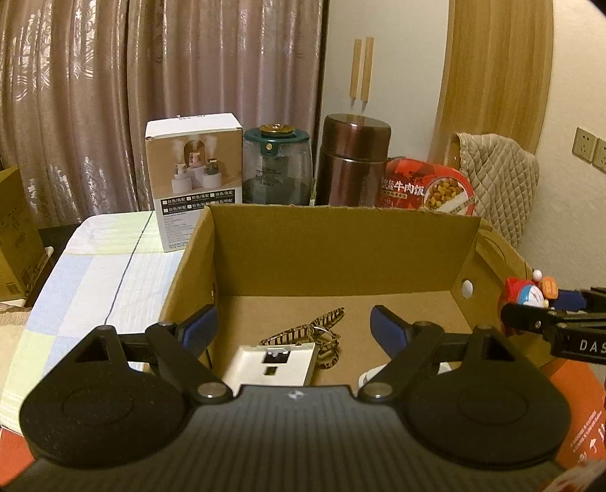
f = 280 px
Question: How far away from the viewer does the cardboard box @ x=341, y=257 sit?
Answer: 32 centimeters

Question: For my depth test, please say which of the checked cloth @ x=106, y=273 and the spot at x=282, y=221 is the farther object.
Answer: The checked cloth @ x=106, y=273

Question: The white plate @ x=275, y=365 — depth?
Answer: 25 centimeters

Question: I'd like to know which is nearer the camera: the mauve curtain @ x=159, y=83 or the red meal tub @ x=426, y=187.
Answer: The red meal tub

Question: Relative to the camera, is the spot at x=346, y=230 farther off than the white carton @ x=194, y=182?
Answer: No

